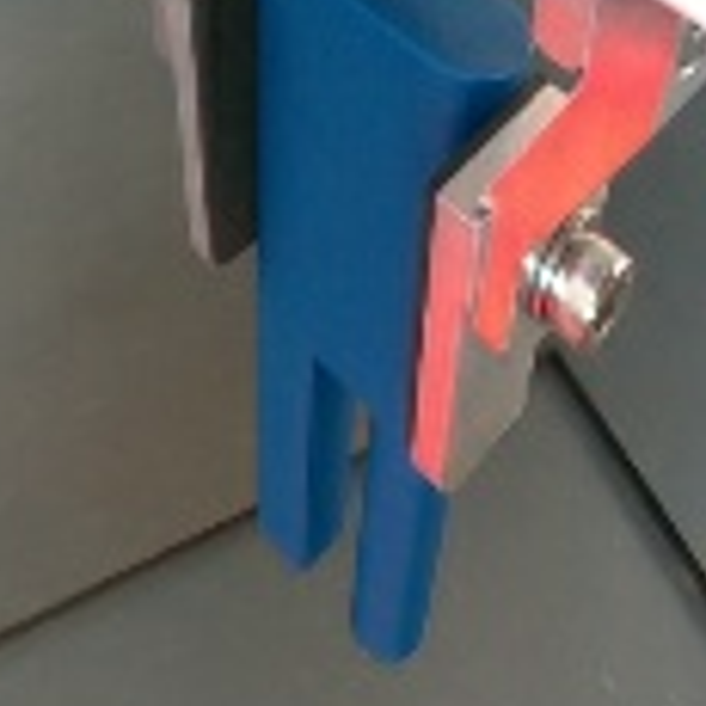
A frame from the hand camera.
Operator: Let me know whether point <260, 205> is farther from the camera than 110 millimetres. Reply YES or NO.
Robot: YES
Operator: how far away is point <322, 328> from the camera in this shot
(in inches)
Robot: 5.9 inches
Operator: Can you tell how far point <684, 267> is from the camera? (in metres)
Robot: 0.418 metres
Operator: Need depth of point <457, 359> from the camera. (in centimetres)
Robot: 12.1 centimetres
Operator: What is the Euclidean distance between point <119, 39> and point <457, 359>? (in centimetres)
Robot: 26.7 centimetres
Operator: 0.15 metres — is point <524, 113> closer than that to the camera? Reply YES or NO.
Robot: YES
